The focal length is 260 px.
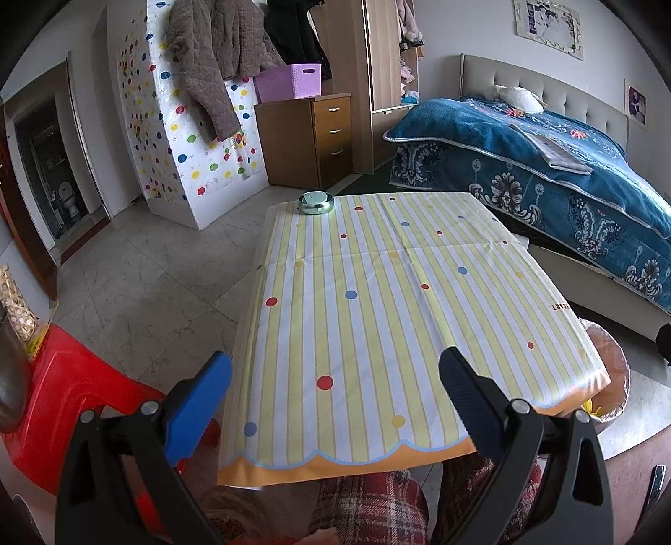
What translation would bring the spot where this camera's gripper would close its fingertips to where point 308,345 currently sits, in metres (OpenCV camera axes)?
(-0.027, 0.031, 0.133)

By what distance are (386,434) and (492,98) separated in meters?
2.402

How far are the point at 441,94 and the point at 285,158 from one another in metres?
1.757

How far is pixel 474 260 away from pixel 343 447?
1.007 feet

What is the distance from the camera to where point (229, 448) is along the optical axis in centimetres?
18.8

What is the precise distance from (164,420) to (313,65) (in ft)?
5.510

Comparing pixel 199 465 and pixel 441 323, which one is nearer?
pixel 441 323

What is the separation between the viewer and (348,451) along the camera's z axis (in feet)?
0.596

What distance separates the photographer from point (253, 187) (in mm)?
1548

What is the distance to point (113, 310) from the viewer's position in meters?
0.927

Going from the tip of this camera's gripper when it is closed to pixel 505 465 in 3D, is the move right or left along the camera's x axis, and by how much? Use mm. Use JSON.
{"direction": "right", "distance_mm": 42}

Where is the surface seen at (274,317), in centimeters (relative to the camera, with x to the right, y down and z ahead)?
(-7.0, 4.1, 29.5)

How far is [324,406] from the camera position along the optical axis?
8.41 inches

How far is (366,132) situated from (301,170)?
50.0 cm

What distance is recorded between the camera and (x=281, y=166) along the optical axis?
1525 mm

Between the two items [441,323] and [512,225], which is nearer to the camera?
[441,323]

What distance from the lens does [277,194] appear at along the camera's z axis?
5.091 feet

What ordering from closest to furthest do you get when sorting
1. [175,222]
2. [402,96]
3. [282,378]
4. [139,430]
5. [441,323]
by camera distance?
[139,430] < [282,378] < [441,323] < [175,222] < [402,96]

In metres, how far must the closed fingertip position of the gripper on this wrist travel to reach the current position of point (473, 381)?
0.072

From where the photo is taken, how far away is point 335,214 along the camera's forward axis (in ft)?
1.522

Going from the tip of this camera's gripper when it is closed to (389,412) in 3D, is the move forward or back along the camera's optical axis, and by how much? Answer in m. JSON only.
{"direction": "forward", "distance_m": 0.074}

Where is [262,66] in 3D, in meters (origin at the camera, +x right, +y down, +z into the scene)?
(-0.419, -1.249, 1.055)

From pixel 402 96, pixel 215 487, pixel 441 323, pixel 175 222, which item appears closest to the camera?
pixel 441 323

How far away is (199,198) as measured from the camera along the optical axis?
125.5cm

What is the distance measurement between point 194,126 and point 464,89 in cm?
222.5

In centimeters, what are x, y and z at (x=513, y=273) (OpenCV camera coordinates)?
(26.4, -1.3, 31.7)

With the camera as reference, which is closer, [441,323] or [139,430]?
[139,430]
